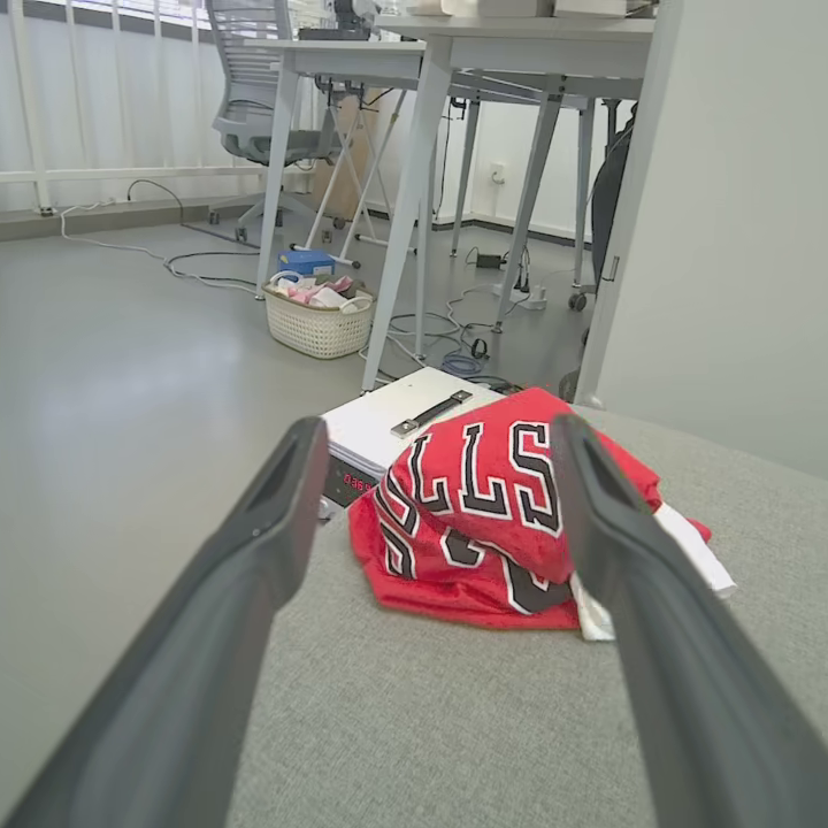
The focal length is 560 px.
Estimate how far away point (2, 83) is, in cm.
206.7
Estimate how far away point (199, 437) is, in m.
1.11
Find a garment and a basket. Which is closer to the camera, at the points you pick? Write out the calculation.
Garment: pixel (455, 521), depth ≈ 29.9 cm
Basket: pixel (322, 331), depth ≈ 141.3 cm
Comparison: 29.9 < 141.3
Closer to the camera: garment
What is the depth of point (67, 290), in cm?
182.7
